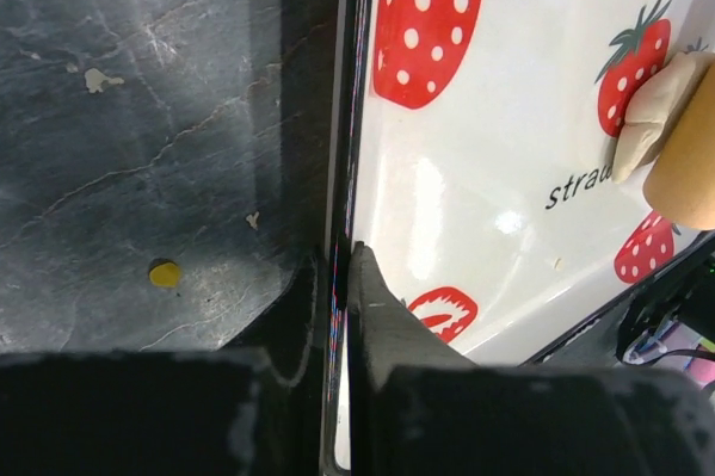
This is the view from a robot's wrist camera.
- How far ahead, along the approach direction, is the dough seen at (653, 111) from the gripper fingers?
Options: 5 cm | 8 cm
- 8 cm
- Checking alignment with the dough seen at (653, 111): does the arm go left or right?
Options: right | left
- right
